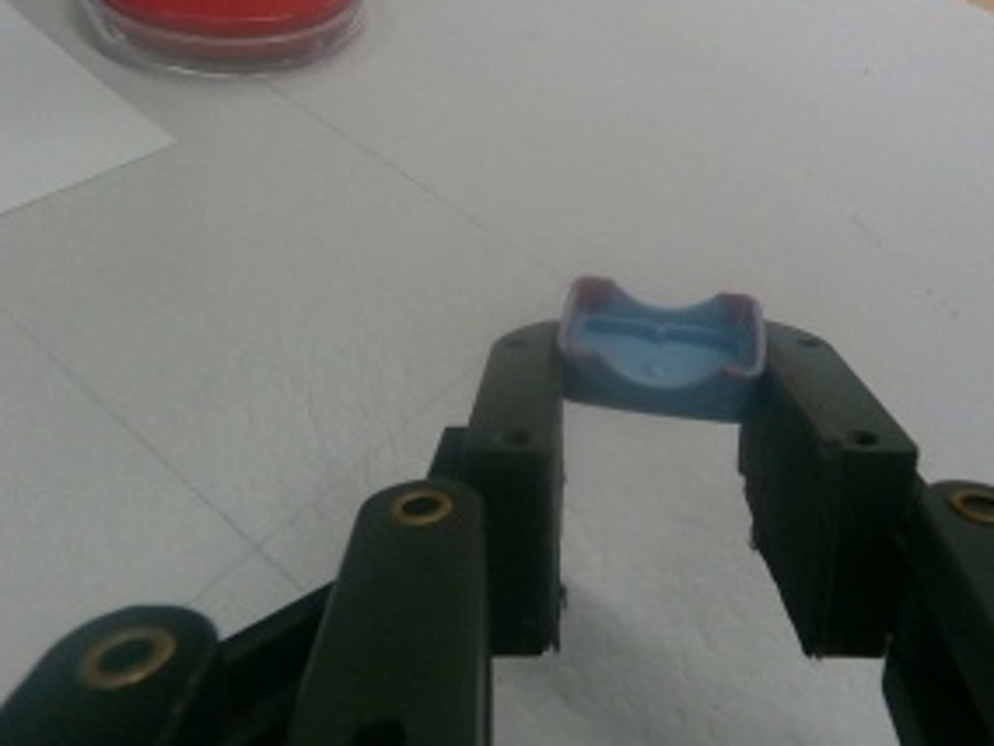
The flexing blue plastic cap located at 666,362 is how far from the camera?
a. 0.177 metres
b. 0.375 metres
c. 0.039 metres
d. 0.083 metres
d
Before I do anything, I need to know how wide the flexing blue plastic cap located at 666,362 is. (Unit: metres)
0.012 metres
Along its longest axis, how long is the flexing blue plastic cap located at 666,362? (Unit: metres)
0.022 metres
